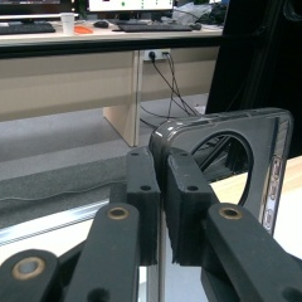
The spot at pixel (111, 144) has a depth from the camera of 6.4 feet.
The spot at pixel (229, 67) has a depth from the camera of 4.7 feet.
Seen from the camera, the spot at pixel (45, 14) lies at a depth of 5.3 feet.
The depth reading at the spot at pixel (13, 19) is 5.1 feet.
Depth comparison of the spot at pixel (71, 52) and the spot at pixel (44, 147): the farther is the spot at pixel (44, 147).
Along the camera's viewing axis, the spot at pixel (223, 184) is 1.9 feet out.
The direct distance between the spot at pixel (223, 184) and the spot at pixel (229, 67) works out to 3.4 feet.
